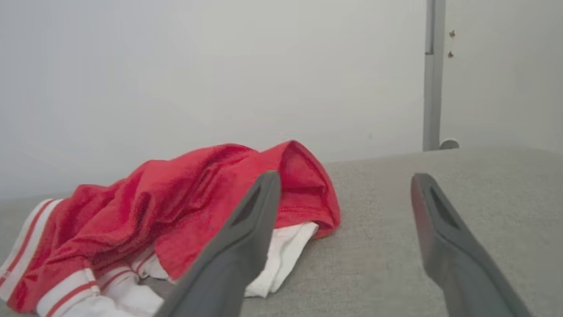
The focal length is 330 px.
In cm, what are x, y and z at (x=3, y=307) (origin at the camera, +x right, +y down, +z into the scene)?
(-22.1, 11.8, 31.1)

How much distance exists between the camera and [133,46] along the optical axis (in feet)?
1.841

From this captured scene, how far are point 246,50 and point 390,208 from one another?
14.09 inches

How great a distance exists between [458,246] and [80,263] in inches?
10.02

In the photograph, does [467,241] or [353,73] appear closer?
[467,241]

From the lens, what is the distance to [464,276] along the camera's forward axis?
69 millimetres

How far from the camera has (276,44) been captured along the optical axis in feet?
1.781

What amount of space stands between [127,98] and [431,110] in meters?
0.541

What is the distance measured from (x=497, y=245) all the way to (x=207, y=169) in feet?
0.831

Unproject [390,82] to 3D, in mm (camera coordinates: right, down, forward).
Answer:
(189, -131, 556)

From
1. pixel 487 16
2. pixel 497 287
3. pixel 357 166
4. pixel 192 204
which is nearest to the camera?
pixel 497 287

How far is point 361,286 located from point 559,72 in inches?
25.32

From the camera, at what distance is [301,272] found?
0.278 meters

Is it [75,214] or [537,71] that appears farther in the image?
[537,71]

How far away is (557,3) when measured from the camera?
0.514 m

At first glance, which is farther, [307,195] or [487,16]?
[487,16]

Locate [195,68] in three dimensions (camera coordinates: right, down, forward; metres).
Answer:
(-0.140, -0.149, 0.571)

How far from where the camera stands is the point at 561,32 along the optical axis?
21.13 inches

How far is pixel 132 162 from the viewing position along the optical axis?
657mm

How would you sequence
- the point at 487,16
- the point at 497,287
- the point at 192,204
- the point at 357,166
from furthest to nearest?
the point at 487,16
the point at 357,166
the point at 192,204
the point at 497,287

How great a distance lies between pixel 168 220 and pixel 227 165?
61mm

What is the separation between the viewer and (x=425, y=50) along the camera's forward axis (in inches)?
20.89

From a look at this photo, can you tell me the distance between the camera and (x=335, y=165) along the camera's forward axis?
429mm
